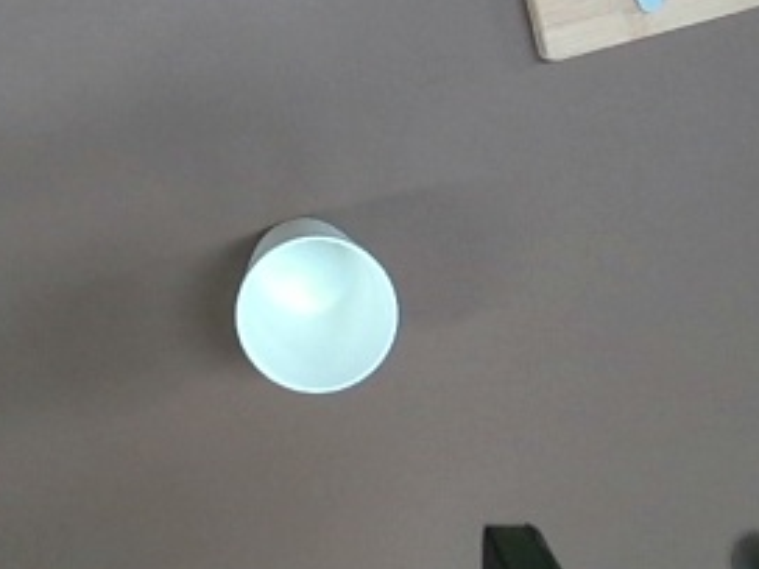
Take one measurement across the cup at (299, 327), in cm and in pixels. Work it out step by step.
Actual span: about 8.0 cm
Edges: (263, 373), (362, 249)
Apparent span = sqrt((362 - 263)^2 + (373 - 249)^2) = 159 px
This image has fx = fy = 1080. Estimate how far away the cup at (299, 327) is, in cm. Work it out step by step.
Distance = focal length * actual span / apparent span = 1080 * 8.0 / 159 = 54.3 cm
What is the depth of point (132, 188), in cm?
58.0
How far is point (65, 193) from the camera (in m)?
0.579
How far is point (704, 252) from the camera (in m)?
0.590
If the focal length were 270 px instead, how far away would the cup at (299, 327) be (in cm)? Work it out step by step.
Distance = focal length * actual span / apparent span = 270 * 8.0 / 159 = 13.6 cm
